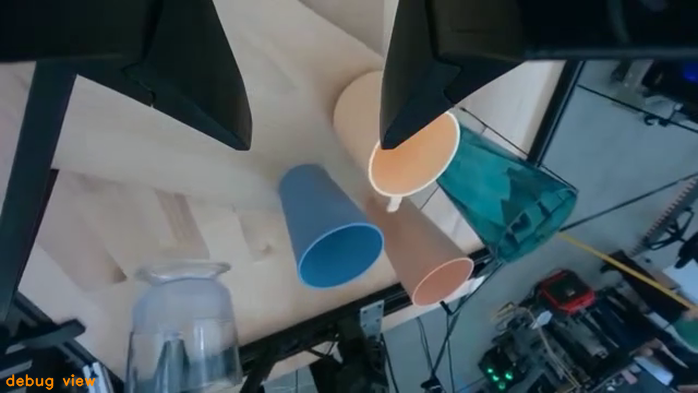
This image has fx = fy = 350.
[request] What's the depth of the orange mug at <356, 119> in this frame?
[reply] Around 28.5 cm.
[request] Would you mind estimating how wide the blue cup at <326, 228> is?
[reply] Around 6.8 cm.
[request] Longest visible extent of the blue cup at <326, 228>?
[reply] Around 11.8 cm.
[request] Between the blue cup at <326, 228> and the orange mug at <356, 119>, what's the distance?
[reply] Around 9.1 cm.
